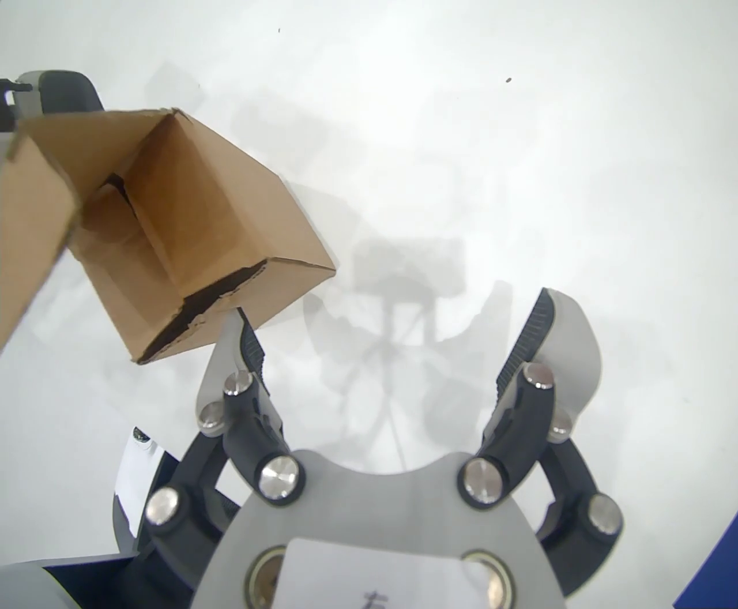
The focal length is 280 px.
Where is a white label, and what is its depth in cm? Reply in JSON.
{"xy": [326, 576], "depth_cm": 4.3}
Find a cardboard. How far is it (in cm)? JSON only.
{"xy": [180, 231], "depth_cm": 11.4}
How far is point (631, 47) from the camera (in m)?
0.153
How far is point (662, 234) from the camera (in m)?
0.148
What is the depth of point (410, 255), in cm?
17.4
